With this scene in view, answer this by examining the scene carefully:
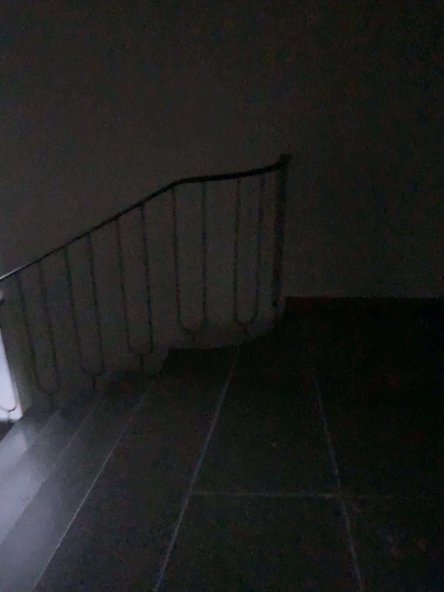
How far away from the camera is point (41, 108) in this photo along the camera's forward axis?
262cm

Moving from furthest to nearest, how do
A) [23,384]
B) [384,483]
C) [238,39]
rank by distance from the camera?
[23,384] > [238,39] > [384,483]

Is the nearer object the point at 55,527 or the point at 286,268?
the point at 55,527

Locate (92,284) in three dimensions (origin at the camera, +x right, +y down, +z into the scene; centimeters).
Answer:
(-78, -3, 301)

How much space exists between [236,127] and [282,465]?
169 cm

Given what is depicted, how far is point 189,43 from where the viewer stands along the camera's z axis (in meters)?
2.45

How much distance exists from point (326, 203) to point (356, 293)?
611 millimetres

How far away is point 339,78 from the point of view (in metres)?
2.48

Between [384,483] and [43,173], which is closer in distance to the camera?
[384,483]

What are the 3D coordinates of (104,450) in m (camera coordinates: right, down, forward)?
(-0.50, 0.69, 2.12)

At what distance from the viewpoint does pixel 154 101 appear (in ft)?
8.45

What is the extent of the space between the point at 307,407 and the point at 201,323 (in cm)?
103

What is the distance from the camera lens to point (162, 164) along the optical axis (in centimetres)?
271

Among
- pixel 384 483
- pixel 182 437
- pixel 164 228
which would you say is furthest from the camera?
pixel 164 228

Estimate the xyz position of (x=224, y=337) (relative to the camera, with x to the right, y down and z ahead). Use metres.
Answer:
(0.02, 0.30, 3.06)

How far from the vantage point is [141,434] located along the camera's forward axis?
2043mm

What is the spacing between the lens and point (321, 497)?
5.72ft

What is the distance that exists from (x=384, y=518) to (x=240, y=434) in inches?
24.5

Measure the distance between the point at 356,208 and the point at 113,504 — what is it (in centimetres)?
195

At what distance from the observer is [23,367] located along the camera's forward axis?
3.31 meters

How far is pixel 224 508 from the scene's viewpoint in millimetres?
1707

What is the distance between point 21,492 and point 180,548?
3.13ft
